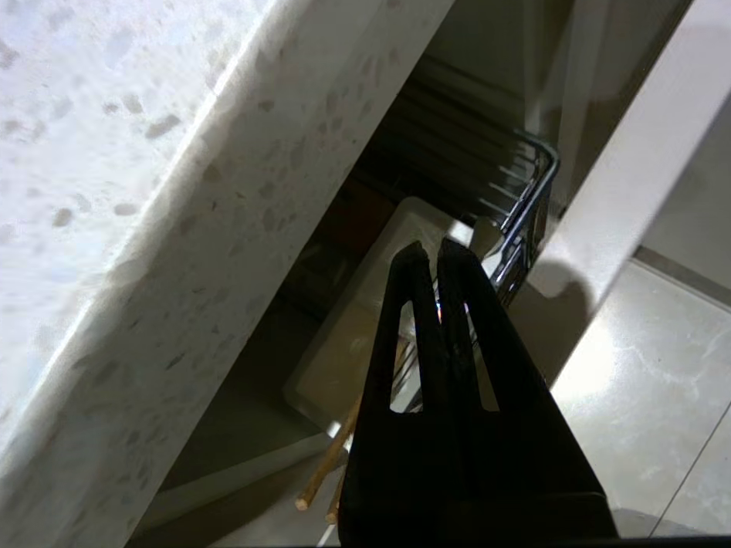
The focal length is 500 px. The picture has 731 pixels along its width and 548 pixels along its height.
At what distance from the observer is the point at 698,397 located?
0.768 metres

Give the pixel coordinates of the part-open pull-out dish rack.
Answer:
(533, 190)

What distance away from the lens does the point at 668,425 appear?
2.564 ft

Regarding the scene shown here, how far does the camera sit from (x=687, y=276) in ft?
2.539

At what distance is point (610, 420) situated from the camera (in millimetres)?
820

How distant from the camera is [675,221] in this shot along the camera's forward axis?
0.630 m

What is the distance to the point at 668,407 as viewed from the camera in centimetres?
78.5

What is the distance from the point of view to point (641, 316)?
0.814 meters

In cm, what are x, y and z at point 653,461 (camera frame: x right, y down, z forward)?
(47.6, 31.1, 78.9)

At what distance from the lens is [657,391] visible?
0.794 meters

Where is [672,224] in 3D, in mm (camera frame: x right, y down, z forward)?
(409, -66, 641)

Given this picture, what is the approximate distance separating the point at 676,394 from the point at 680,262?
8.58 inches
